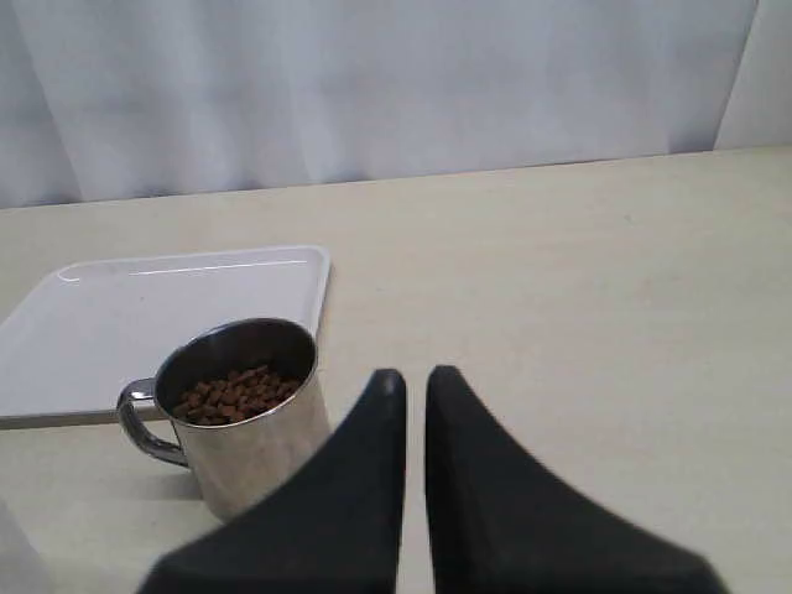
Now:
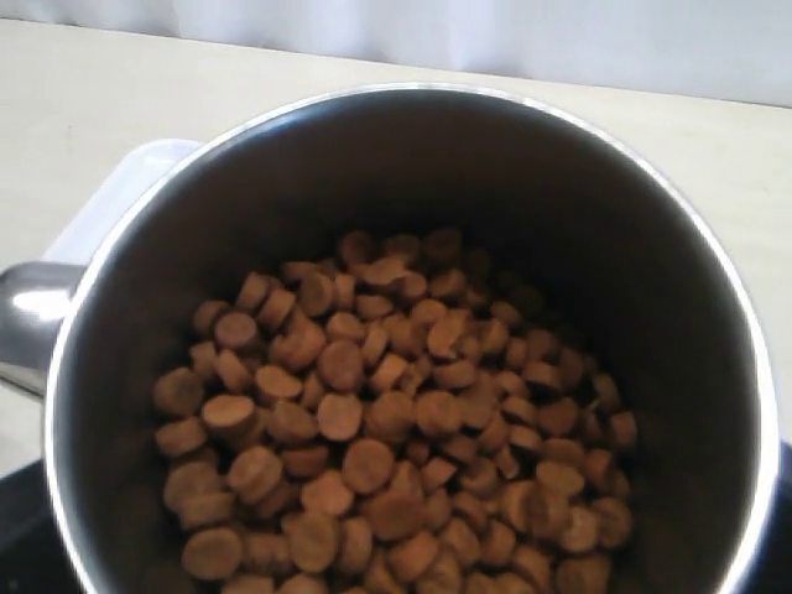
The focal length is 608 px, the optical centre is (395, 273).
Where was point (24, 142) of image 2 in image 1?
out of view
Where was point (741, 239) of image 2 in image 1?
[543, 246]
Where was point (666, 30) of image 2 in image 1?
[460, 125]
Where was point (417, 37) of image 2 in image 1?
[281, 164]
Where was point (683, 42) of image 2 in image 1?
[475, 132]
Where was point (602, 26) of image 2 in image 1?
[415, 131]
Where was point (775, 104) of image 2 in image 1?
[554, 164]
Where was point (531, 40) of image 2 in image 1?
[368, 150]
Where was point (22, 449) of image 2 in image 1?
out of view
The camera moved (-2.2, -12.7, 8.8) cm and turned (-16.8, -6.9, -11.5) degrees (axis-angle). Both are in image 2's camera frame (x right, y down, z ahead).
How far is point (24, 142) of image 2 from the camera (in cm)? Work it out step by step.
Same point in image 1: out of view, so can't triangulate
Depth ≈ 54.6 cm
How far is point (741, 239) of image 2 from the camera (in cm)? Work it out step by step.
Same point in image 1: (543, 246)
Lens distortion: small
Without the rotation = (543, 246) rotated by (16.8, 6.9, 11.5) degrees = (655, 98)
Disparity in y = 98 - 239 = -141 px
Pixels from centre = 98 - 273 = -175 px
Depth = (focal length × move down - pixels from centre × move ahead) / disparity = (608 × (-12.7) - (-175) × 8.8) / (-141) = (-7721.6 - (-1540)) / (-141) = -6181.6 / (-141) = 43.8 cm
